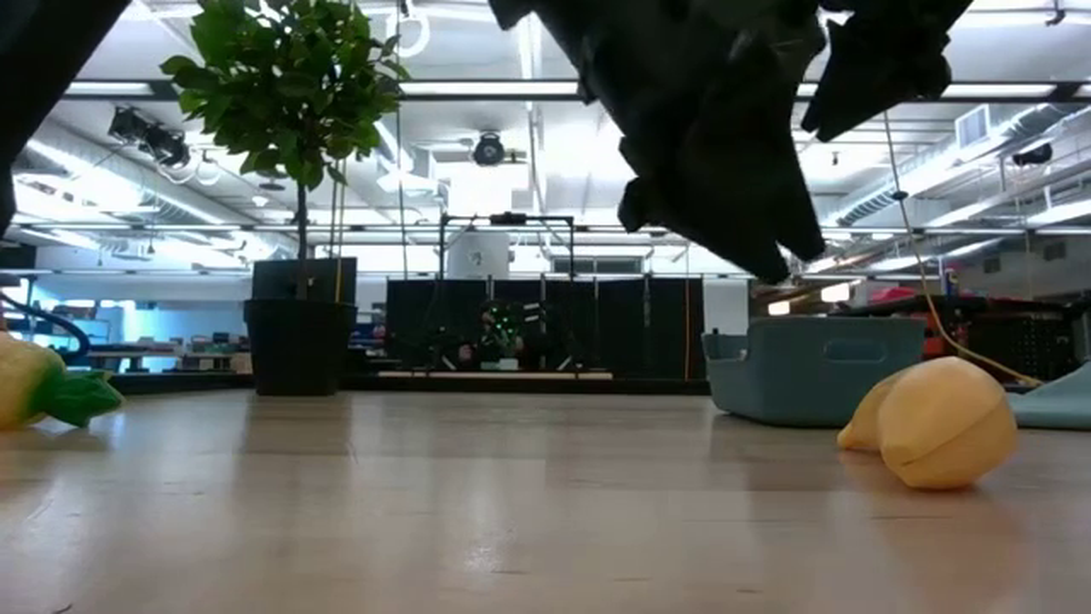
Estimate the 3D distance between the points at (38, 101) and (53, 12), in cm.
6.1
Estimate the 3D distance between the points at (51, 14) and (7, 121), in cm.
7.8
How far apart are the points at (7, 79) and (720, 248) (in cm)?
44.9
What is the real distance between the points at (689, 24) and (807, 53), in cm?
13.1
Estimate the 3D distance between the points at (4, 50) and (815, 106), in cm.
55.7
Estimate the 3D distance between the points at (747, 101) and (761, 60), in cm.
2.1
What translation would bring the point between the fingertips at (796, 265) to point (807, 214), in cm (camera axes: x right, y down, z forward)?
-0.5, -2.1, -2.2
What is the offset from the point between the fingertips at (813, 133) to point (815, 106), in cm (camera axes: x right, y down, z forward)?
-1.1, -1.3, -2.6
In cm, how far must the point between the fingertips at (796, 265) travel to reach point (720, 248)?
3.9
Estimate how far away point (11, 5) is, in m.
0.346
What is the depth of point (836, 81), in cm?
42.6
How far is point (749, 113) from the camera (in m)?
0.234
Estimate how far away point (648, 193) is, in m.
0.315
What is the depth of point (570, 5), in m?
0.274
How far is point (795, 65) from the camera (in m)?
0.226
